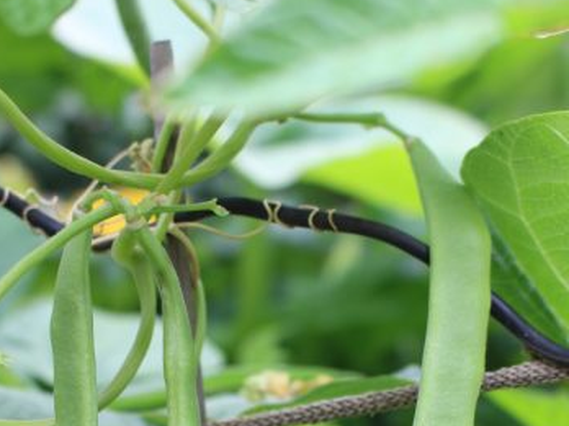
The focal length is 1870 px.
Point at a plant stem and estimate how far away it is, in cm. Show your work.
Pixel: (141, 335)
Endpoints: (105, 407), (147, 263)
Size in the image = sqrt((147 - 105)^2 + (407 - 263)^2) = 150 px
Physical size ≈ 3.7 cm
Depth = focal length * physical size / size in the image = 1870 * 3.7 / 150 = 46.1 cm
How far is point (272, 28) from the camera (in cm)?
30.5
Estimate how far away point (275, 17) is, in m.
0.307
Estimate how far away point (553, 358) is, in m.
0.467
